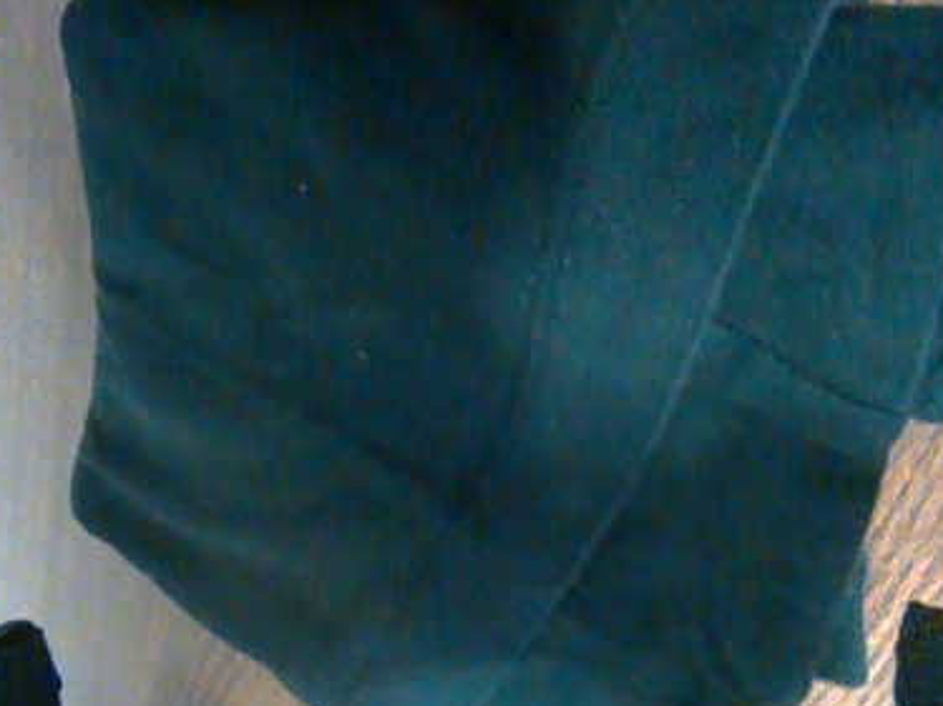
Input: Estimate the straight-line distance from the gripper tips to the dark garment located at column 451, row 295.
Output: 6.5 cm
